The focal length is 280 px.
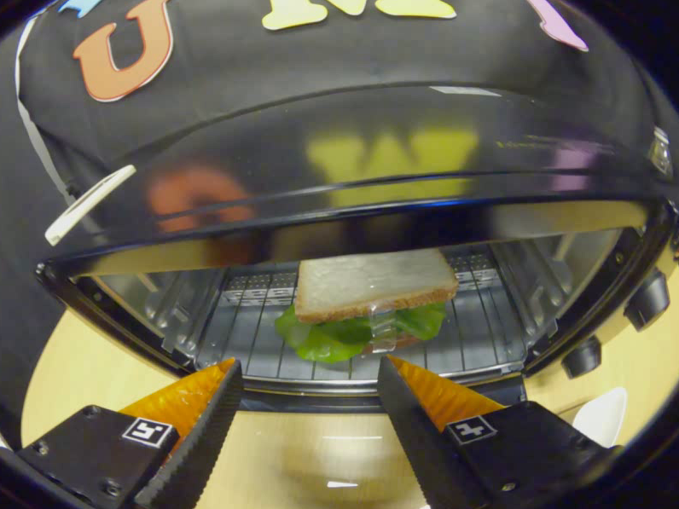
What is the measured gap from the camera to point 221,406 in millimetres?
92

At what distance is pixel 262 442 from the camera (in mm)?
189

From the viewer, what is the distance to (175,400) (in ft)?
0.275

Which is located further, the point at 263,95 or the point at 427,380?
the point at 263,95

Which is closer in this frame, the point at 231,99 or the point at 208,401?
the point at 208,401

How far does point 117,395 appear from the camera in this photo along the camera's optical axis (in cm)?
20.8

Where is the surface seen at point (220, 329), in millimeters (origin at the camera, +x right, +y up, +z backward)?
(-103, -75, -216)

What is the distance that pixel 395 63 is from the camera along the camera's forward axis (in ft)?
1.121

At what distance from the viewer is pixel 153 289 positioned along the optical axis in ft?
0.526

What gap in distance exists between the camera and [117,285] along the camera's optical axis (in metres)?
0.128

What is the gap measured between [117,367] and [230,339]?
20.7 cm

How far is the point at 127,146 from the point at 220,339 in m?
0.530

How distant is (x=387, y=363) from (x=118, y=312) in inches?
6.57

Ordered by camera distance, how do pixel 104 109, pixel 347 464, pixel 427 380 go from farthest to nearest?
1. pixel 104 109
2. pixel 347 464
3. pixel 427 380

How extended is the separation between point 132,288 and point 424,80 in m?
0.504

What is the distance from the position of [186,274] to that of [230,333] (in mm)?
72

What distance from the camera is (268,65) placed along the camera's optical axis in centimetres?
34.7

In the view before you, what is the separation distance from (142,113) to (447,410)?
640 mm

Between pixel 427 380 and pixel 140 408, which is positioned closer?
pixel 140 408

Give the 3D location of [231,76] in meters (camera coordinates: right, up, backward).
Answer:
(-0.171, 0.349, -0.349)

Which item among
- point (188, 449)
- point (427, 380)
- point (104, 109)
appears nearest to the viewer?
point (188, 449)

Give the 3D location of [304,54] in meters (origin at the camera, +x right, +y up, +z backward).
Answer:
(-0.044, 0.375, -0.337)

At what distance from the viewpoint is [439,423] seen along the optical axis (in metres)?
0.077
